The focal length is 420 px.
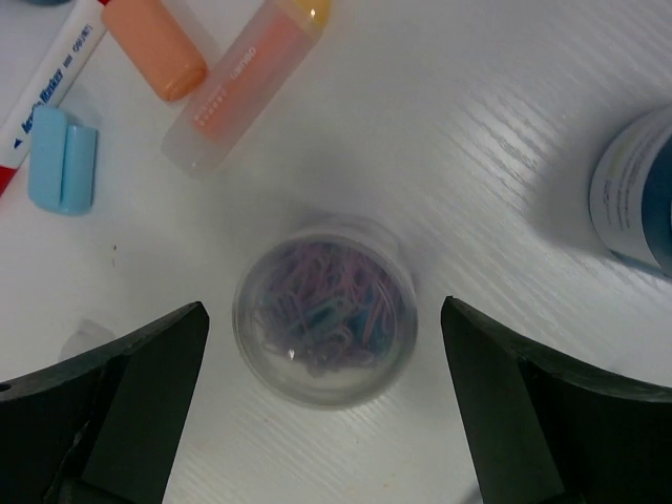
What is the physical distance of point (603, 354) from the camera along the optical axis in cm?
16.6

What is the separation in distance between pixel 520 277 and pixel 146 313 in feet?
0.55

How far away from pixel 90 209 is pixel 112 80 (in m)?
0.06

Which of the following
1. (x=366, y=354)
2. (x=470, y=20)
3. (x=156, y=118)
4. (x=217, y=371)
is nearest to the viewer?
(x=366, y=354)

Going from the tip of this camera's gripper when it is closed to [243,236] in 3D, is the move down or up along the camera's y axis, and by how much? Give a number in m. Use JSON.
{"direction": "up", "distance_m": 0.027}

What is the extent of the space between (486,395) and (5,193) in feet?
0.73

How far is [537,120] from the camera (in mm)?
152

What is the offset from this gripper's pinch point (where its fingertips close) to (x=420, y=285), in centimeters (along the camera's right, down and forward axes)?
(3.9, -0.7, 2.3)

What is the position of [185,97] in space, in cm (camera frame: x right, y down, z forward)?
(-6.3, -6.5, 17.0)

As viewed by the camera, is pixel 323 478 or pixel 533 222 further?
pixel 323 478

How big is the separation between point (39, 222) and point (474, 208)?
0.647 feet

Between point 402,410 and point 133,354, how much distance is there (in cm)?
12.6

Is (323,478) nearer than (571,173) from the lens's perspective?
No

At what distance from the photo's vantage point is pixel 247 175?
0.571 ft

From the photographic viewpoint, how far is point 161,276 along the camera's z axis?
0.623ft

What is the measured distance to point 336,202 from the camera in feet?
0.56

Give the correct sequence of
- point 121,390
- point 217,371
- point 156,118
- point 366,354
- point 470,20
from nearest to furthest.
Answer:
point 121,390
point 366,354
point 470,20
point 156,118
point 217,371

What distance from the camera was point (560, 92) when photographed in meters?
0.15

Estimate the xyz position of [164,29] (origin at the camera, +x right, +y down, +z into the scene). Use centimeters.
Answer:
(-6.4, -8.3, 15.1)

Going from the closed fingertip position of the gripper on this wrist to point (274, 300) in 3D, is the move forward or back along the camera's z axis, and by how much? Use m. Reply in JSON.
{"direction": "back", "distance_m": 0.019}

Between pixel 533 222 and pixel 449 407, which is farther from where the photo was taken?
pixel 449 407

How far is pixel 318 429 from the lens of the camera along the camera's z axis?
194 millimetres

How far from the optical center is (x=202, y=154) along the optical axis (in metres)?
0.17

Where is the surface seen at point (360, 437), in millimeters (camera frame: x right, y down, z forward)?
(10, 84, 191)

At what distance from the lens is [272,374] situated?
5.38 inches

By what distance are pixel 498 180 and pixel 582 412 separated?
11.2 cm

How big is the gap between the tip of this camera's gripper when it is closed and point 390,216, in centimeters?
4.7
